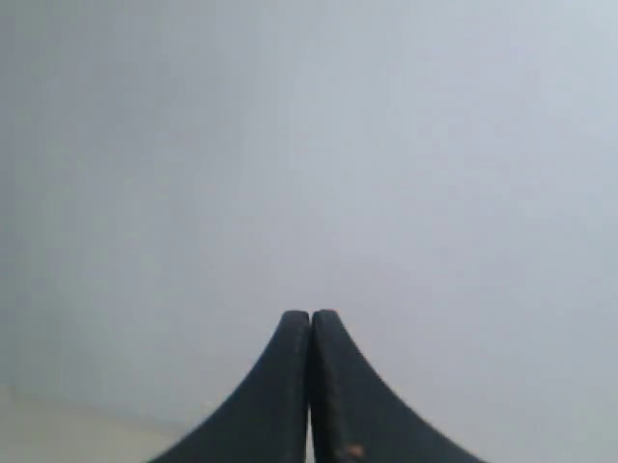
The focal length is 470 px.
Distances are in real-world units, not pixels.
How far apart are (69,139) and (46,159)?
1.63 inches

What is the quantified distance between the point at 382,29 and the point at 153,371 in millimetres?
504

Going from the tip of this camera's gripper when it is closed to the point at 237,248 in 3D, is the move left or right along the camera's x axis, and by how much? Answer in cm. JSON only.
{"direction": "left", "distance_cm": 8.5}

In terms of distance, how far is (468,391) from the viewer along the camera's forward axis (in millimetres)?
555

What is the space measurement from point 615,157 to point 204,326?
1.631 ft

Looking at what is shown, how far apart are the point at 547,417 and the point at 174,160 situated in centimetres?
52.2

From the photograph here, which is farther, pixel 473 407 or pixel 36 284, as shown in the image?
pixel 36 284

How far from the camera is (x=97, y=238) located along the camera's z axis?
0.606 meters

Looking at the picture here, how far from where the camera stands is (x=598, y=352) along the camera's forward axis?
0.522 m

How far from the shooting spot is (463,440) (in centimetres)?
56.6

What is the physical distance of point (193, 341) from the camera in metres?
0.607

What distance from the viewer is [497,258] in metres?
0.523

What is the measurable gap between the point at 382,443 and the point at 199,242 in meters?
0.537

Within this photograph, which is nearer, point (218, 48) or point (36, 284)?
point (218, 48)

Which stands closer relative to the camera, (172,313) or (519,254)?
(519,254)

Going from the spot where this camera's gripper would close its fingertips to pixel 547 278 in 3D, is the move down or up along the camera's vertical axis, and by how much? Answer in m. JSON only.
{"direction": "down", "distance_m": 0.038}

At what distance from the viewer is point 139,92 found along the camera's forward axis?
0.563 m

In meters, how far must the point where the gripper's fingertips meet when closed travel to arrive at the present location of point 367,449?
0.058

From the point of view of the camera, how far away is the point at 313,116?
532mm

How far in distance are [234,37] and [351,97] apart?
0.486 ft

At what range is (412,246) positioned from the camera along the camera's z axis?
21.17 inches

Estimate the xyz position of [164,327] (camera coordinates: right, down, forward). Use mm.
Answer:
(-182, 146, 610)

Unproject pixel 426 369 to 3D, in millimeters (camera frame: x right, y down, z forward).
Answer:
(139, 184, 560)

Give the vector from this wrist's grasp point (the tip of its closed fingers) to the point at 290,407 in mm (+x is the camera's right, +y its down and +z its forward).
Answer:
(-2, -1, -45)

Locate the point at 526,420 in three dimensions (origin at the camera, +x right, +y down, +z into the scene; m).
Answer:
(0.250, 0.236, 0.548)
